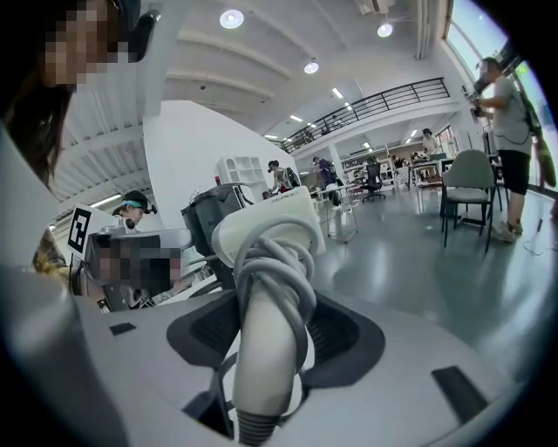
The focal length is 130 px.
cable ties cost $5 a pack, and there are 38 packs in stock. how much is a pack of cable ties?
$5 a pack
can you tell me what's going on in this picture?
it's a fisheye view of a big, bright workspace with a white ceiling, where several people are around tables and equipment and a white robot-like arm wrapped in grey cable sits up front.
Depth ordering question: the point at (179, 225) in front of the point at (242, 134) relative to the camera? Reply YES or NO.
YES
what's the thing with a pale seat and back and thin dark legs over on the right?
it's a chair standing on the shiny floor.
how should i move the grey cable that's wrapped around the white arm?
gently, without yanking or kinking it
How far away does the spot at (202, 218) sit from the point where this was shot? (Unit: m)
1.38
